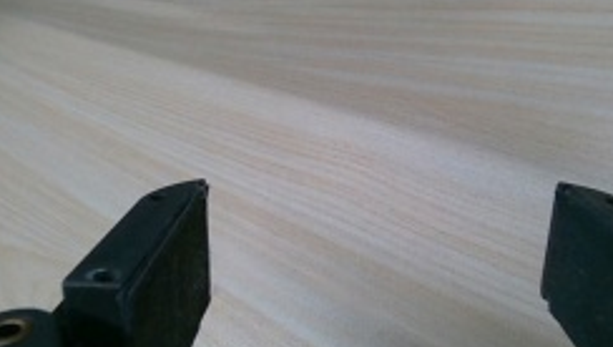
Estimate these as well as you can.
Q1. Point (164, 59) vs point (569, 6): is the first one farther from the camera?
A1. yes

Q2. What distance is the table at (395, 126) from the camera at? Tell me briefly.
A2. Seen from the camera, the table at (395, 126) lies at a depth of 16.6 cm.

